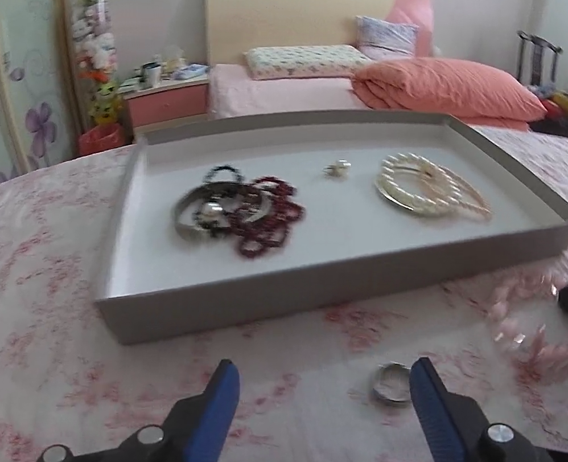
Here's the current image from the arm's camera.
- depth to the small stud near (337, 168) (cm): 28
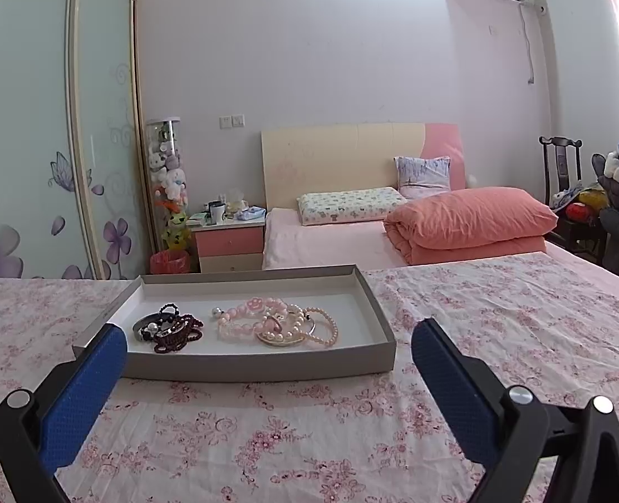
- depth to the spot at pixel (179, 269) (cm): 204
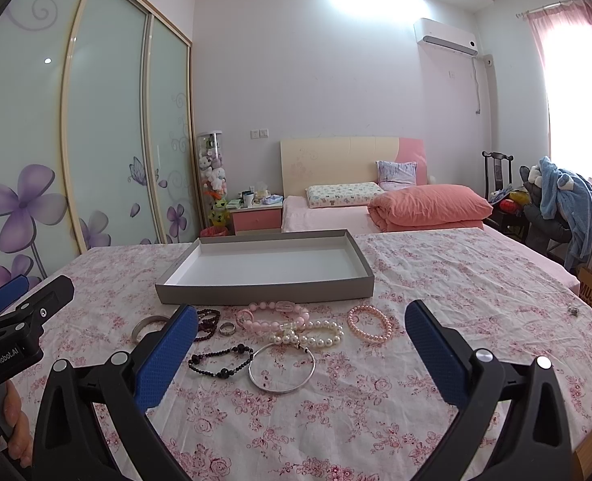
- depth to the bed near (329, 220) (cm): 168
